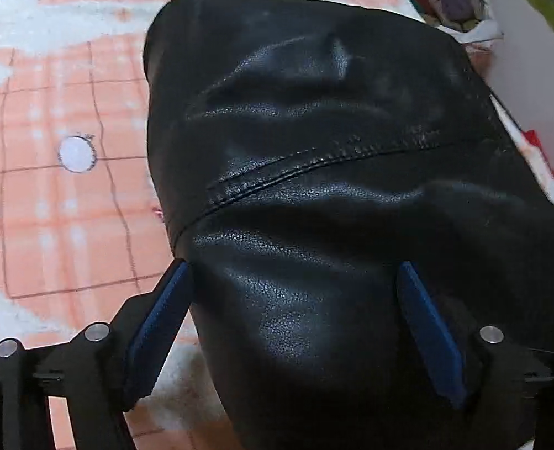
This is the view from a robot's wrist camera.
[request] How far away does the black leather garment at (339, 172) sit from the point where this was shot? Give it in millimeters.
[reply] 116 millimeters
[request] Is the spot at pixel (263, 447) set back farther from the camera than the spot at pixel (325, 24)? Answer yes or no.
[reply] no
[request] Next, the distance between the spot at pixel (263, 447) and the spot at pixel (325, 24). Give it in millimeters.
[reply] 180 millimeters
